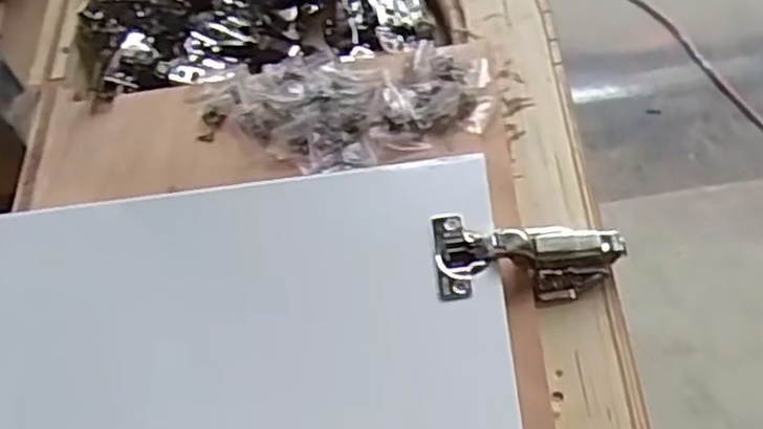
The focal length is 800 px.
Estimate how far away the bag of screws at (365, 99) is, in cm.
62.6
